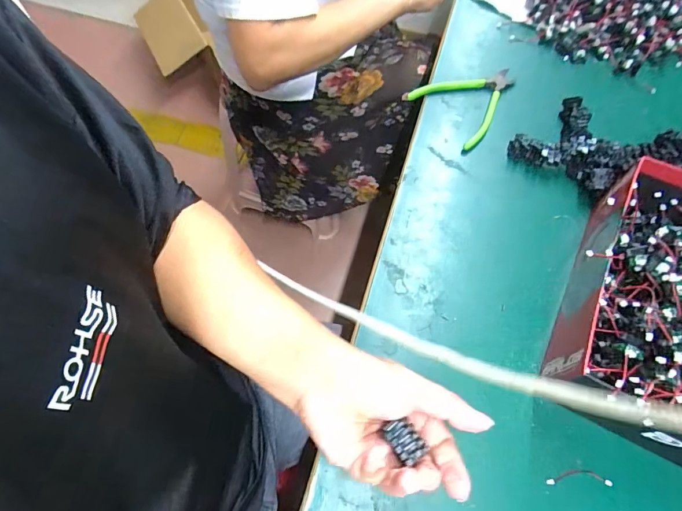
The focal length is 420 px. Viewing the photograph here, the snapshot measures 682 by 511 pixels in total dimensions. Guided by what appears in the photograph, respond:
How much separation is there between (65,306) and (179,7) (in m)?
1.510

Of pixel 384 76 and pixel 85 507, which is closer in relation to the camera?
pixel 85 507

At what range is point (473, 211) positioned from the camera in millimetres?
479

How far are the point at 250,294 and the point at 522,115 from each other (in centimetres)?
41.1

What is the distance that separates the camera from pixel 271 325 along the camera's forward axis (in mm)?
329

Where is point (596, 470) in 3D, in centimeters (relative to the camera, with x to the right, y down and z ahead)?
(21.8, 18.5, 35.6)

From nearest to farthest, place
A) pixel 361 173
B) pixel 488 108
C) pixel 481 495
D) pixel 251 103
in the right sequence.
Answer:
pixel 481 495 < pixel 488 108 < pixel 251 103 < pixel 361 173

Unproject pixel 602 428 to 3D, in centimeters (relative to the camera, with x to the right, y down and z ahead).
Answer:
(23.1, 15.3, 36.8)

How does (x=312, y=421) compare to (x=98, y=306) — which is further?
(x=312, y=421)

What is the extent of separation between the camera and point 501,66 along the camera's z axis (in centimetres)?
57.0

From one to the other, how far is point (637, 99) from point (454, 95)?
0.231 metres

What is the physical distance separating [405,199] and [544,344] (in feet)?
0.687

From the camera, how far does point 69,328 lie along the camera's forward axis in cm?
20.7

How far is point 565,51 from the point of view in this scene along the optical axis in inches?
22.47

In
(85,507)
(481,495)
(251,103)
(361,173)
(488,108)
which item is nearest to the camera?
(85,507)

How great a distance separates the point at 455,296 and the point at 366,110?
502mm

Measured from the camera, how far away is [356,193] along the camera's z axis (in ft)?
3.507

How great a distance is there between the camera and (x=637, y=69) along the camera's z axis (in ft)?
1.801

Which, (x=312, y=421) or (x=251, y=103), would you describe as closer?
(x=312, y=421)

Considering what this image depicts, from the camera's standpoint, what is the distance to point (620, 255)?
0.370m

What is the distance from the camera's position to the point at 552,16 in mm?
587

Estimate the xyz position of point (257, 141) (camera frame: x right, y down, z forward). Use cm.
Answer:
(-19.1, -26.0, 95.1)

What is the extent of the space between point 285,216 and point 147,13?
1022 millimetres
